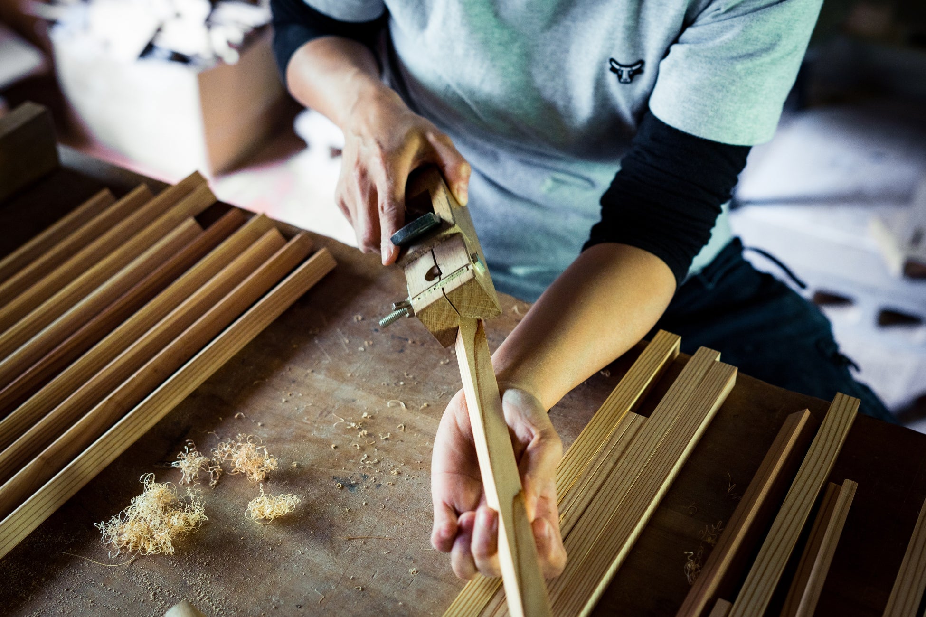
the pile of wood shavings located at column 153, row 520 depth (from camera) = 94.1 centimetres
width across the pile of wood shavings located at column 153, row 520 = 10.0 centimetres
